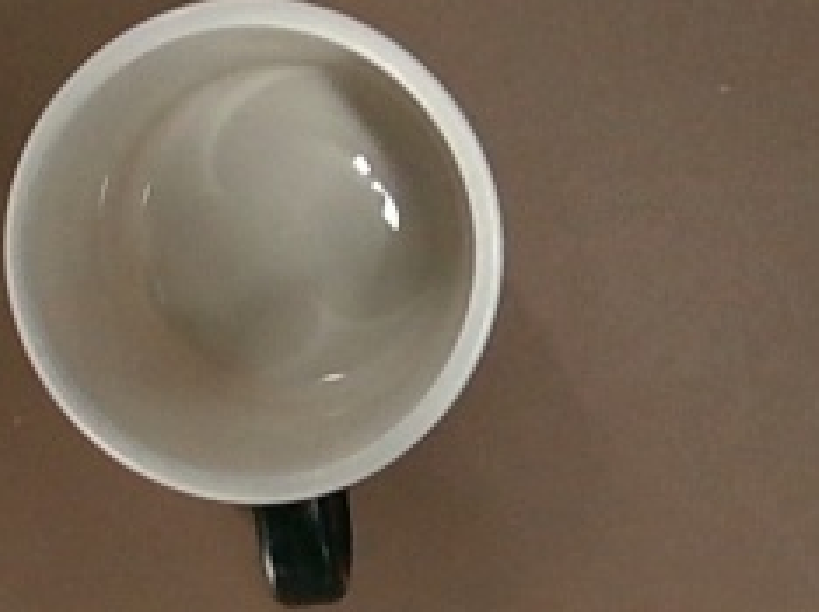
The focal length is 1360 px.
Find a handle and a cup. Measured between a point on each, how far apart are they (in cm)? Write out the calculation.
Handle: at (299, 536), depth ~ 32.2 cm
Cup: at (253, 257), depth ~ 34.0 cm
Difference across the image ~ 6.9 cm
Depth difference = 34.0 - 32.2 = 1.8 cm
Straight-line distance = sqrt(difference across the image**2 + depth difference**2) = sqrt(6.9**2 + 1.8**2) = 7.1 cm
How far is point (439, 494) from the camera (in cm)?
34.7
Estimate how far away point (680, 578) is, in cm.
34.4
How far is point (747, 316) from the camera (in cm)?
33.3
